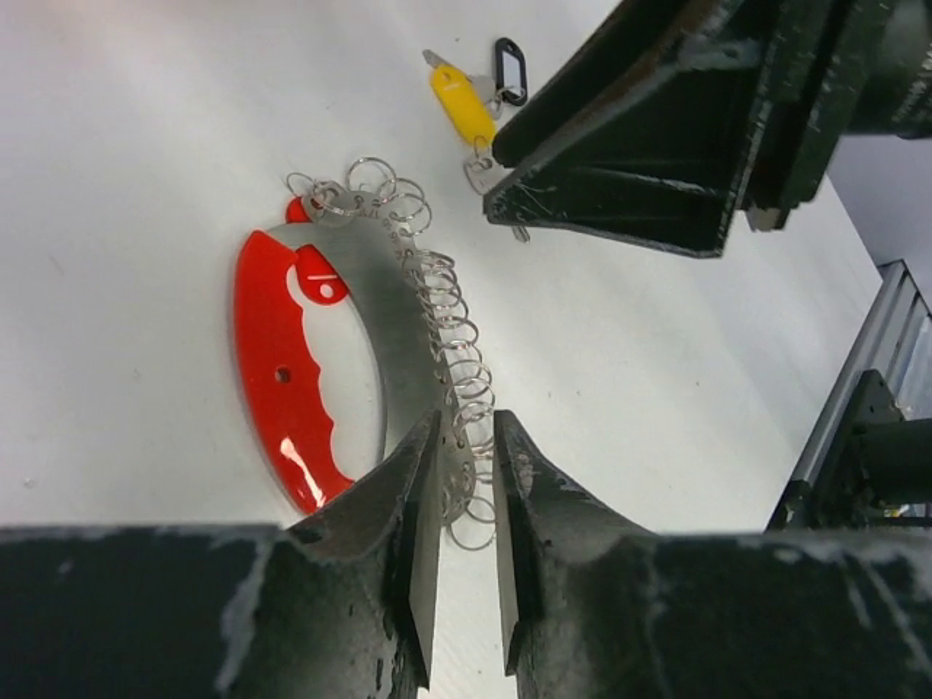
1. The yellow-capped key, length end to end?
4.9 cm
2. Please report the distance between the lens and the yellow-capped key.
30.4 cm
